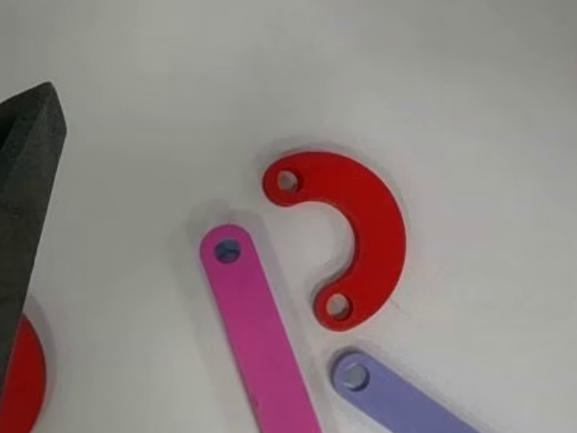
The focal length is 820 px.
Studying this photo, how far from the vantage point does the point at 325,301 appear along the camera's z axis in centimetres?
30.8

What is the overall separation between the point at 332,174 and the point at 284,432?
0.312 feet

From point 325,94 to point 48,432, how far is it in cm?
15.9

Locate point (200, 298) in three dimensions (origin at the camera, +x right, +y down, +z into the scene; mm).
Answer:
(-32, 29, 306)

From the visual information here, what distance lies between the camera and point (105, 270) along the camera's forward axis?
0.993 feet

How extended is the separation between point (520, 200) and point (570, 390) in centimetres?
7.6

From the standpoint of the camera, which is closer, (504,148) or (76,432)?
(76,432)

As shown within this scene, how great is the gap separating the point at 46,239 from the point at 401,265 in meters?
0.131

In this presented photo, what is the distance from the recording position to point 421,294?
0.317 metres

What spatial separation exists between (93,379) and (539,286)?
173mm

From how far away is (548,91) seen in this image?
1.080 feet

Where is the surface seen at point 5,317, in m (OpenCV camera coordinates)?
(-0.035, 0.012, 0.104)

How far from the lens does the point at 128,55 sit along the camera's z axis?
12.15 inches

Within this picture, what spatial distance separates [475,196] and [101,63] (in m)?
0.154

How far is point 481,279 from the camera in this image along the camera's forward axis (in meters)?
0.321

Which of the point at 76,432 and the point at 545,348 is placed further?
the point at 545,348

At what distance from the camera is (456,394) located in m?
0.317

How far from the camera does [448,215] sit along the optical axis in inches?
12.61

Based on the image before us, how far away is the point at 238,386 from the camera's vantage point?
0.306m

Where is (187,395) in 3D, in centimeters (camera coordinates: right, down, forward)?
(-3.6, 6.4, 30.4)
